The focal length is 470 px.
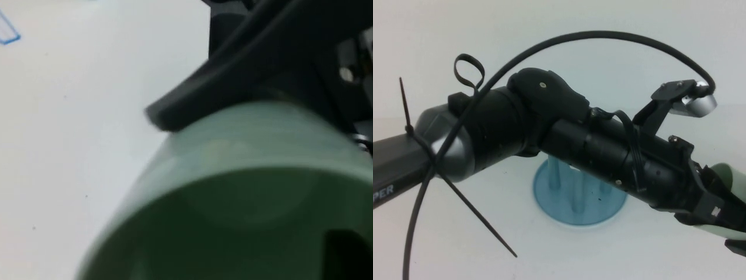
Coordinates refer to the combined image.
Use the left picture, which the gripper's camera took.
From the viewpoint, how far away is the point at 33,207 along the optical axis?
14.12 inches

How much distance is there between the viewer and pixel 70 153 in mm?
407

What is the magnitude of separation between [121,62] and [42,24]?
8.9 cm

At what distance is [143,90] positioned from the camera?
514mm

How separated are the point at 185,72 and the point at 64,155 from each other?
0.23 metres

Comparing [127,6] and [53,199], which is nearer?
[53,199]

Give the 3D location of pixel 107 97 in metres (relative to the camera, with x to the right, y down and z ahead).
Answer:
(-0.079, -0.043, 0.473)

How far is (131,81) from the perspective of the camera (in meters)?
0.51

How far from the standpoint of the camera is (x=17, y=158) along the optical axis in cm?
37.2

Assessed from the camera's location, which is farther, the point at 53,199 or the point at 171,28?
the point at 171,28

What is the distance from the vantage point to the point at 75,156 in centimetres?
40.9

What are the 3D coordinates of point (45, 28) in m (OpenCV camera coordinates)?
(-0.138, -0.109, 0.467)

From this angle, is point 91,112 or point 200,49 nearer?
point 91,112

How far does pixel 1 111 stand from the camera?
38.5 cm

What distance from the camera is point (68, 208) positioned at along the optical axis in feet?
1.24

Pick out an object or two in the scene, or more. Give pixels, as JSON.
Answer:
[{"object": "cup", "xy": [260, 185]}]

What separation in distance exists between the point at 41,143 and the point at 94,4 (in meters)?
0.21

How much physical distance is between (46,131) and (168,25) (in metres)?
0.28
